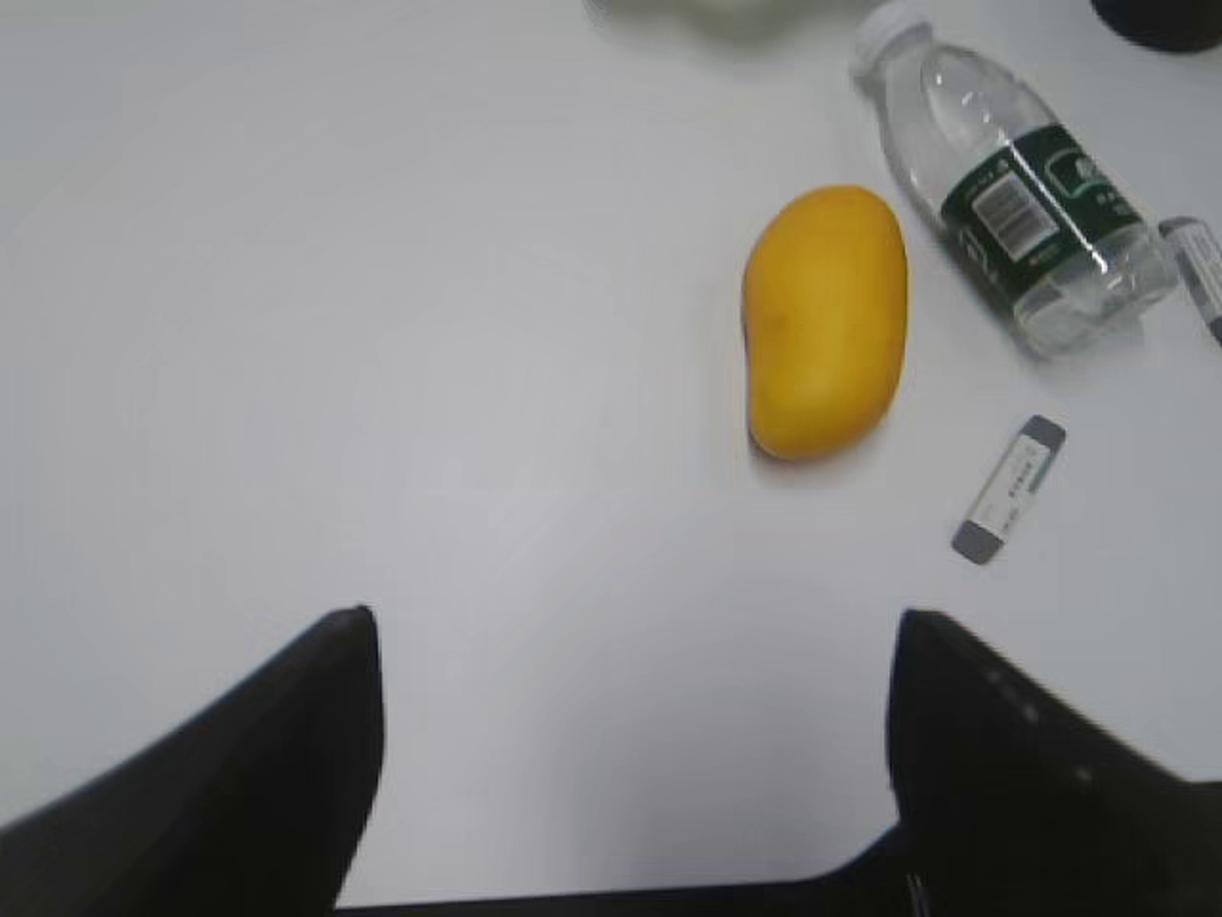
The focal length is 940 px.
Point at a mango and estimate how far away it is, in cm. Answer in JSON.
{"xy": [827, 321], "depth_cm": 35.2}
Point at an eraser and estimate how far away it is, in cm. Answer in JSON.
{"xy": [1007, 490], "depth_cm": 37.3}
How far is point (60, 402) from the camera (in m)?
0.396
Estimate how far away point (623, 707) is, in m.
0.353
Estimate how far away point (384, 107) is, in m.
0.451
